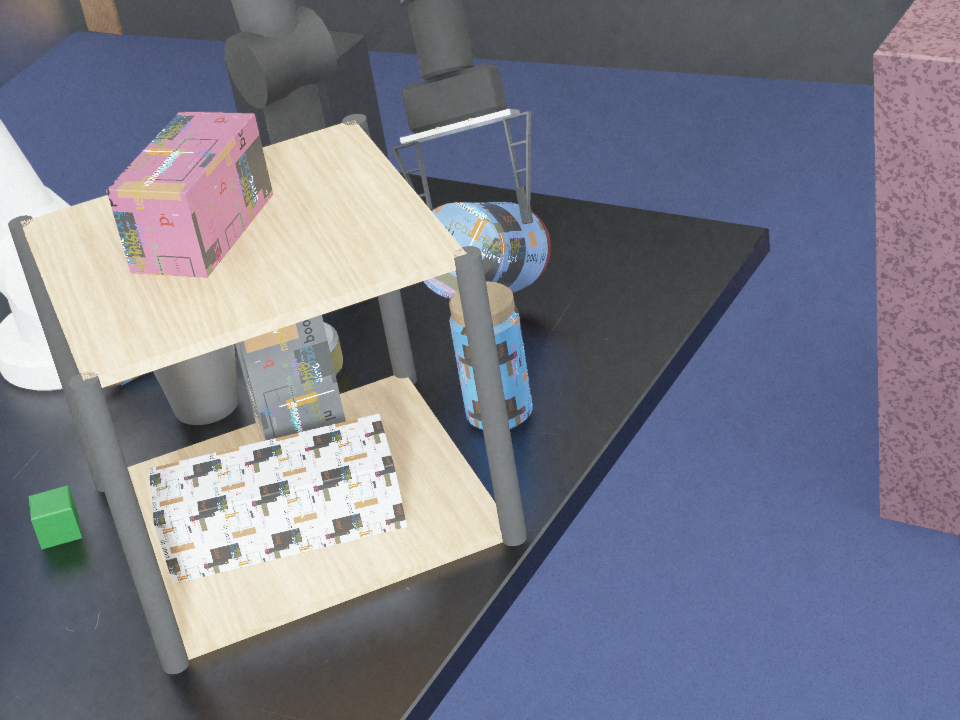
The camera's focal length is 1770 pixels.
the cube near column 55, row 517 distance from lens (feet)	5.0
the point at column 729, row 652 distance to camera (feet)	8.7
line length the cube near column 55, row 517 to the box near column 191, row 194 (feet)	1.2
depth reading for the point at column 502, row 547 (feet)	4.8
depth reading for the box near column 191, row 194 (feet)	4.3
